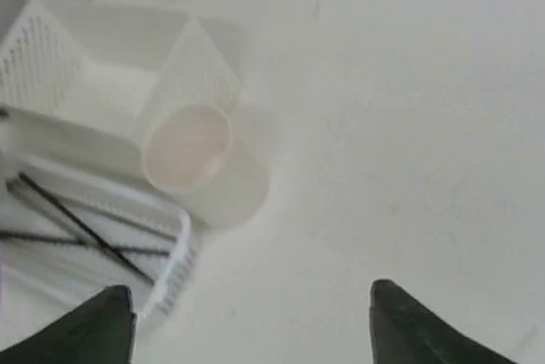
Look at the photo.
1. What size is the cup at [193, 156] along its longest edge? (in inches) No need to be exact. Use a full sentence.
Tip to tip, the cup at [193, 156] measures about 4in.
2. Before I pick it up, is the cup at [193, 156] wider than 1in?
Yes.
3. What is the depth value of the cup at [193, 156]? (in inches) No need to be exact. Use a full sentence.
The cup at [193, 156] lies at roughly 20in from the camera.
